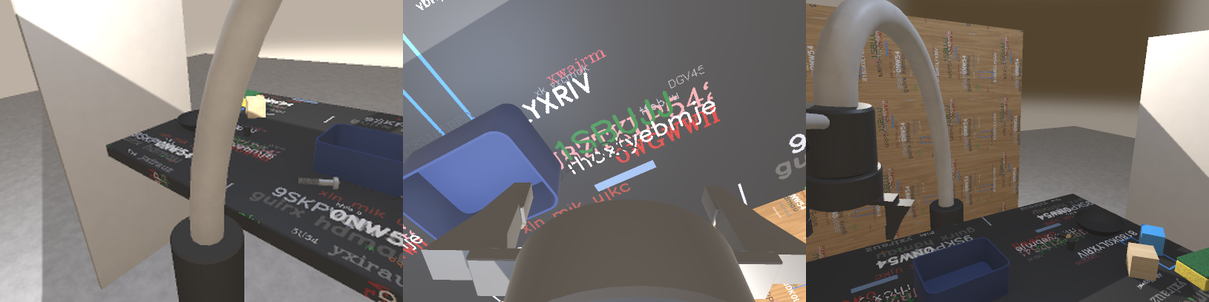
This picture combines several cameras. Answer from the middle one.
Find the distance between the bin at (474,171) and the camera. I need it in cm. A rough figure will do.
34 cm
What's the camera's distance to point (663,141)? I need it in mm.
342 mm
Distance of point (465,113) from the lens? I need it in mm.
310 mm
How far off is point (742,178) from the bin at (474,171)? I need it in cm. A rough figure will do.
31 cm
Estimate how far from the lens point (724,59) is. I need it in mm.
297 mm
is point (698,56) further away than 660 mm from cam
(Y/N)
N
